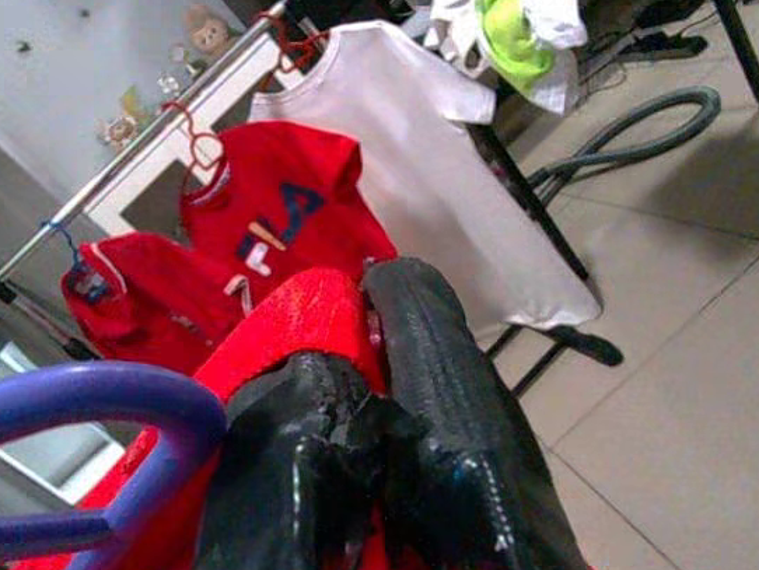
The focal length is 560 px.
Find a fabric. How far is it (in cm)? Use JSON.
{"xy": [378, 90], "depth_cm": 96.6}
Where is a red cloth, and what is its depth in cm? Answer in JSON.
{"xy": [315, 311], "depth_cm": 7.3}
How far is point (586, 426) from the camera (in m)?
1.001
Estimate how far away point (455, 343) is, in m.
0.071
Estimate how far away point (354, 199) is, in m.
0.936
